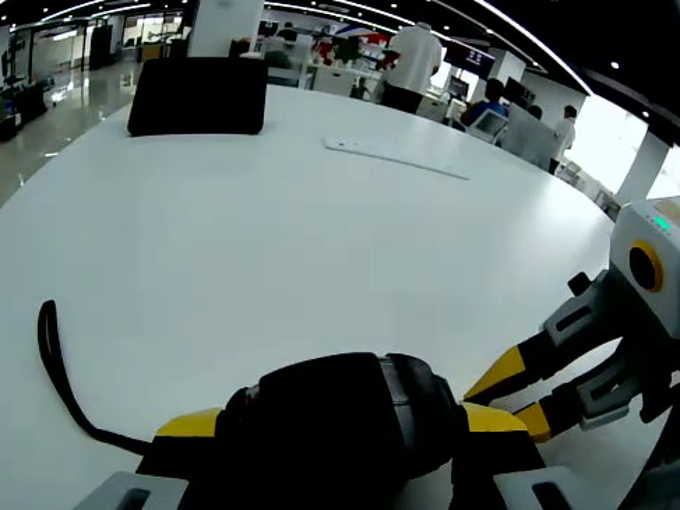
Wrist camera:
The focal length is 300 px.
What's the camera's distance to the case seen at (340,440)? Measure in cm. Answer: The depth is 7.2 cm.
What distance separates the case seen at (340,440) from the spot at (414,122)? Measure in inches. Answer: Looks like 34.8 in.
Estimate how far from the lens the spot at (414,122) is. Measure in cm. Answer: The camera is 80.2 cm from the spot at (414,122).
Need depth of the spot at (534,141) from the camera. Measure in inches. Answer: Maybe 58.0 in.
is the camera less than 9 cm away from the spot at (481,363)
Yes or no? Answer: No
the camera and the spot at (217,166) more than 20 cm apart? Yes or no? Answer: Yes
